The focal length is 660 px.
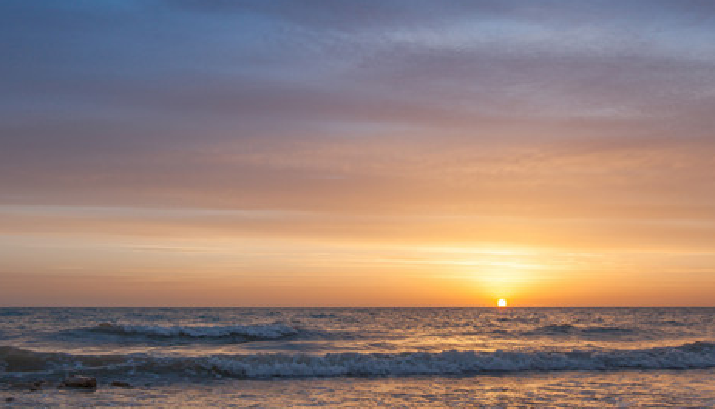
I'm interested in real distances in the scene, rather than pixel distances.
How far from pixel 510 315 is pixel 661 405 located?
6078 cm

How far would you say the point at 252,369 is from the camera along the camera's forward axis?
19.3 meters

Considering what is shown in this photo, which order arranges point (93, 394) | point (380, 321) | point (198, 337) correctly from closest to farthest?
point (93, 394) < point (198, 337) < point (380, 321)

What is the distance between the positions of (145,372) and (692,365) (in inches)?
739

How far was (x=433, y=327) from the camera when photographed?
150ft

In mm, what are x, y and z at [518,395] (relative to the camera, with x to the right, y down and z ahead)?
(3705, 4455, 15540)

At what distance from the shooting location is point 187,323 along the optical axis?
47357 mm

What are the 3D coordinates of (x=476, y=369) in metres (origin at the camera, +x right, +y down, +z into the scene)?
(3.81, 5.34, 21.53)

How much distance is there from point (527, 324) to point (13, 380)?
4310 cm

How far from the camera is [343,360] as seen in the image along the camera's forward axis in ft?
68.9

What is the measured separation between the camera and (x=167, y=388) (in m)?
16.0

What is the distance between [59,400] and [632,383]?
14.5 meters

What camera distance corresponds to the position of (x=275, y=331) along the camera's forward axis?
3947cm

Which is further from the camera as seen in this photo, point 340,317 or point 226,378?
point 340,317

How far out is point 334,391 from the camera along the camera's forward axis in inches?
624

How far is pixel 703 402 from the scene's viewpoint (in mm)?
14833

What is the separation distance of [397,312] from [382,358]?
5678 centimetres

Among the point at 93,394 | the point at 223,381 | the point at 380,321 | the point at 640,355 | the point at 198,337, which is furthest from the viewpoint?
the point at 380,321

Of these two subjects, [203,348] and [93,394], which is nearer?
[93,394]

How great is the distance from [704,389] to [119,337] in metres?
26.2

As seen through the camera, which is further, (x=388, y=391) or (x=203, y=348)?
(x=203, y=348)

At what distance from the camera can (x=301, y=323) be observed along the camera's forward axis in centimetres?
4923

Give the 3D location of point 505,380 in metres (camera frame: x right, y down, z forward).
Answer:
(4.12, 4.93, 18.70)
